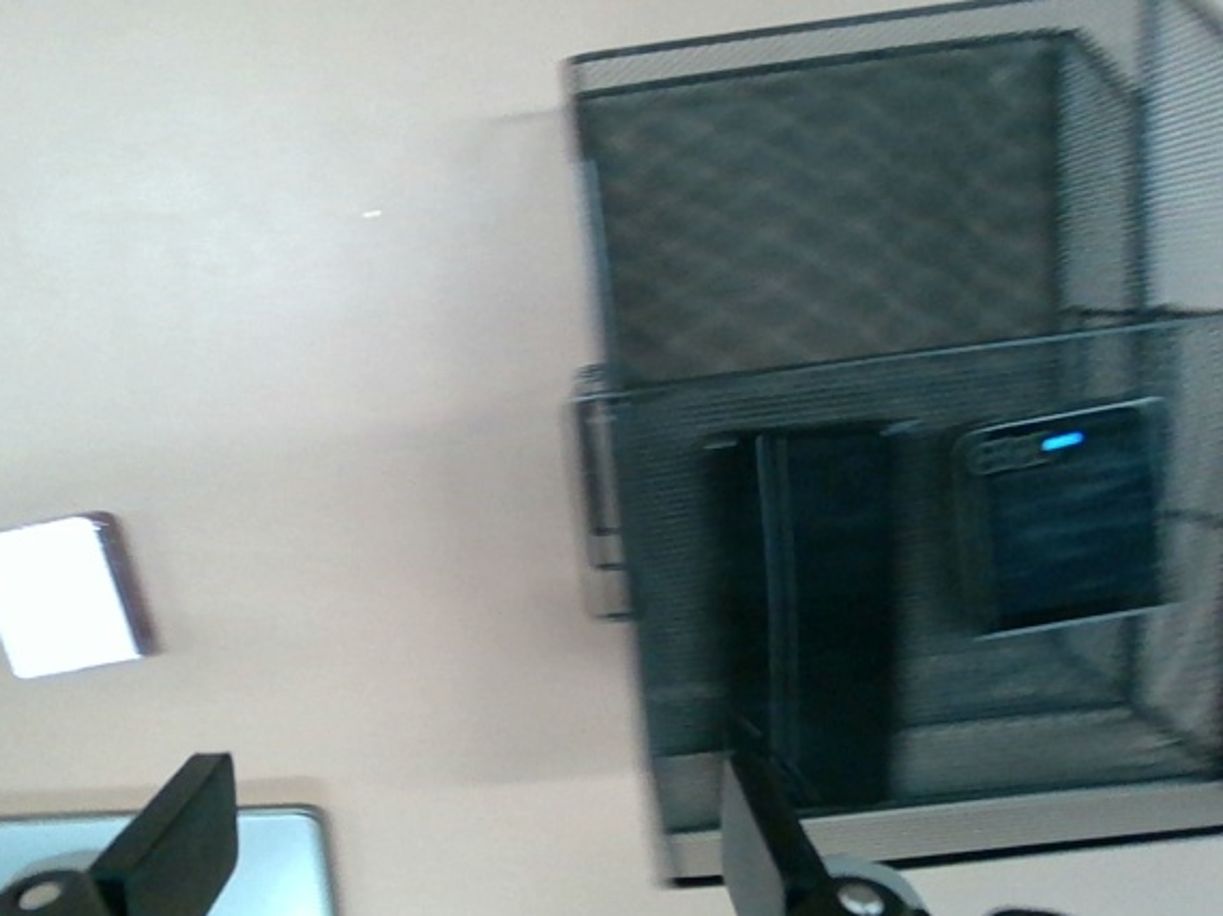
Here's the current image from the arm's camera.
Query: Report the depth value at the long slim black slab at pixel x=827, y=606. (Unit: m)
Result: Approximately 0.334m
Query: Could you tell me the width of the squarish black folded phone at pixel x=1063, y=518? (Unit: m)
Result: Approximately 0.074m
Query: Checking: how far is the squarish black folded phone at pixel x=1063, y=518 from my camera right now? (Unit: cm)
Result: Approximately 31.4cm
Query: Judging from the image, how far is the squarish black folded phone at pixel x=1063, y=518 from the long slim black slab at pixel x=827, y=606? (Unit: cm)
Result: Approximately 9.3cm
